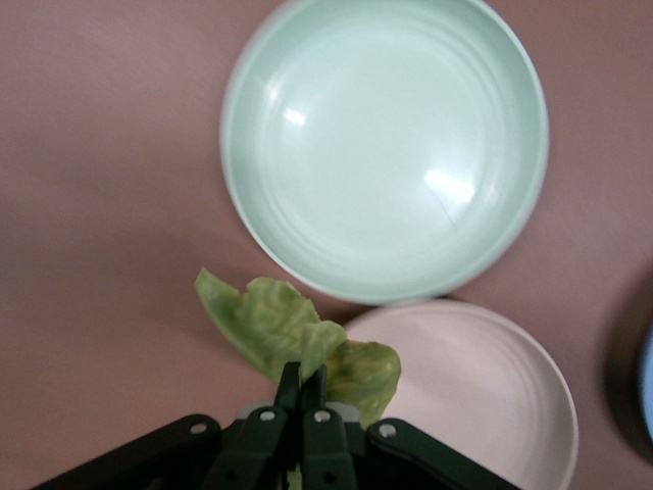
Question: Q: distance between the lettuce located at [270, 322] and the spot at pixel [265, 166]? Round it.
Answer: around 12 centimeters

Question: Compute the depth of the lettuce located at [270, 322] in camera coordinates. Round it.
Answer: around 18 centimeters

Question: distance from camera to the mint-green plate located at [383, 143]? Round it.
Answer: around 26 centimeters

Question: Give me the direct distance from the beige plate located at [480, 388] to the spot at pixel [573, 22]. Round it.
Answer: around 25 centimeters

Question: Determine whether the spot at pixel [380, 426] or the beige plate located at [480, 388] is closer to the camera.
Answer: the spot at pixel [380, 426]

